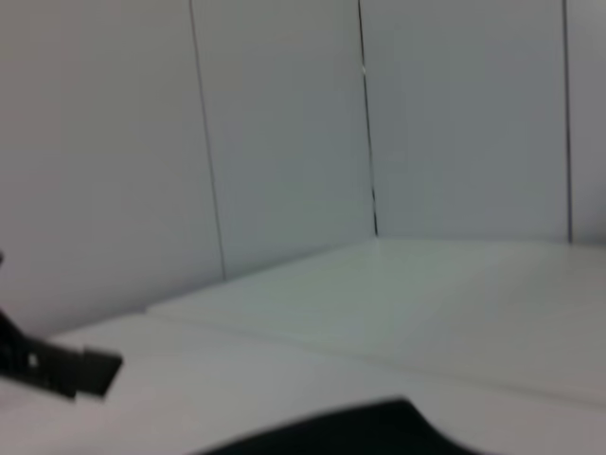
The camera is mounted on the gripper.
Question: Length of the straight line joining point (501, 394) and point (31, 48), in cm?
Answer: 71.7 cm or so.

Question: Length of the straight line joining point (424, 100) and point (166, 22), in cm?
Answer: 50.3 cm or so.

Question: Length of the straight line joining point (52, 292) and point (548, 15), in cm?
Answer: 87.1 cm or so.

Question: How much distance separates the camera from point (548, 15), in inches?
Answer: Close to 36.7 in.

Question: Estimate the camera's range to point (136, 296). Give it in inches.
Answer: Roughly 35.5 in.

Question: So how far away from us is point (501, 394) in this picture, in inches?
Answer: It's 18.6 in away.

